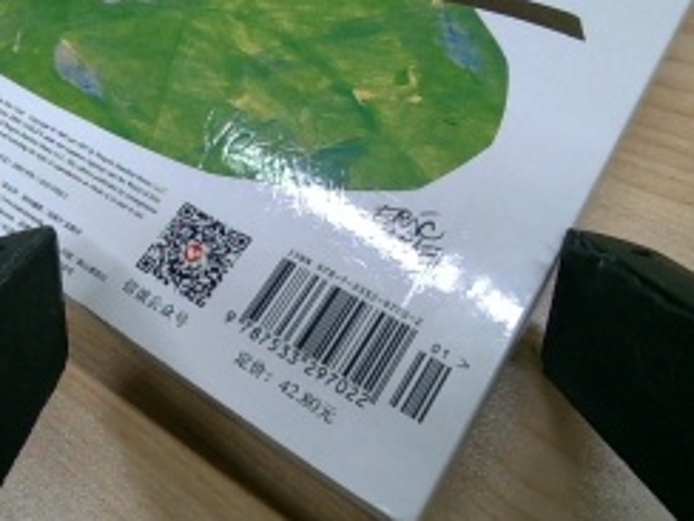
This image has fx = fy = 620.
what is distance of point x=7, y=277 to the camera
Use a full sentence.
From the lens, point x=7, y=277 is about 0.07m away.

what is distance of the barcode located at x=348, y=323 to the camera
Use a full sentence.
From the lens, the barcode located at x=348, y=323 is about 0.09m away.

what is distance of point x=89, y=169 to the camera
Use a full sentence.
From the lens, point x=89, y=169 is about 0.10m away.

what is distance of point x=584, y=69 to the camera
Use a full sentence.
From the lens, point x=584, y=69 is about 0.11m away.

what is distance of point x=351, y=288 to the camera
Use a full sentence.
From the lens, point x=351, y=288 is about 0.09m away.

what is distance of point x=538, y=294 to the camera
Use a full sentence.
From the lens, point x=538, y=294 is about 0.09m away.

